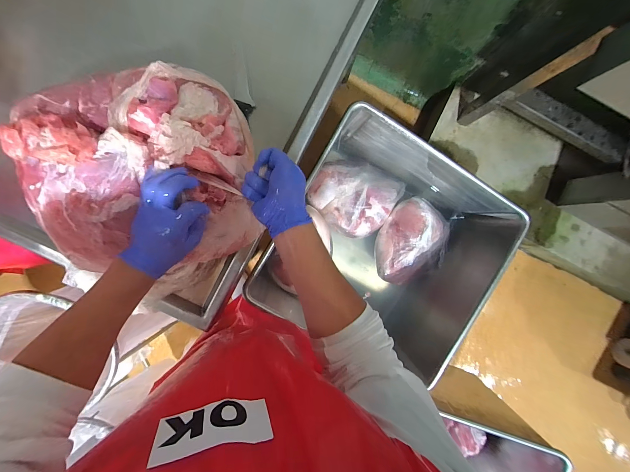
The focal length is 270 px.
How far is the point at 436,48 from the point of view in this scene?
1.082 m

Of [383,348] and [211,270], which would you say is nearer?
[383,348]

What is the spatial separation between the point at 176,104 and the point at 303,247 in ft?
0.929

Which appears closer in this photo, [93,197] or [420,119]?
[93,197]

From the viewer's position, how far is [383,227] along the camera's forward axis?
40.08 inches

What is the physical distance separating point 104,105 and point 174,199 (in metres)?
0.194

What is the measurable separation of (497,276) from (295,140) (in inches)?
28.44

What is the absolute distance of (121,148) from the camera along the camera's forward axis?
375 mm

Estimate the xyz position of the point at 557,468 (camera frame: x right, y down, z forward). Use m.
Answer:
(0.788, 0.757, 0.869)

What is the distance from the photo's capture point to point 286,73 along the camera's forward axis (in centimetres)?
61.6

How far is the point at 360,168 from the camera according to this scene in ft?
3.313

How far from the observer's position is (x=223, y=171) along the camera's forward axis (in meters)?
0.410

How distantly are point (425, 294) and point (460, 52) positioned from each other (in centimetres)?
96.8

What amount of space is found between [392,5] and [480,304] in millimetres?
1110

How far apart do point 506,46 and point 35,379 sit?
1441mm

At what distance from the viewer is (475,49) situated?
1015 mm

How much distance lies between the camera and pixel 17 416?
0.265 meters

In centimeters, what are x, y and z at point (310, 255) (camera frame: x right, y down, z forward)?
(-0.6, 2.8, 38.9)

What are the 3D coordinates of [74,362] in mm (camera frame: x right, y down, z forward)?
(-287, 151, 319)

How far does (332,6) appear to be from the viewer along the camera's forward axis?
0.601 meters

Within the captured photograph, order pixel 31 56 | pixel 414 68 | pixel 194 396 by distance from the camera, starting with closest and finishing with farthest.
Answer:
pixel 194 396 < pixel 31 56 < pixel 414 68

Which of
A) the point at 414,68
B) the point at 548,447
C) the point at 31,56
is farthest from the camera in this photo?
the point at 414,68

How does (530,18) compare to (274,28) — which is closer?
(274,28)
